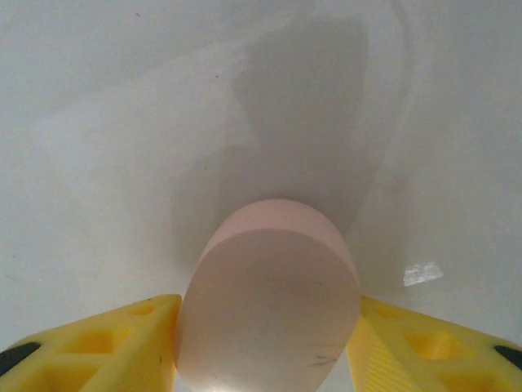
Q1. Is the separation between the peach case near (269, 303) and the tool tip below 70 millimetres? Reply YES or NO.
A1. YES

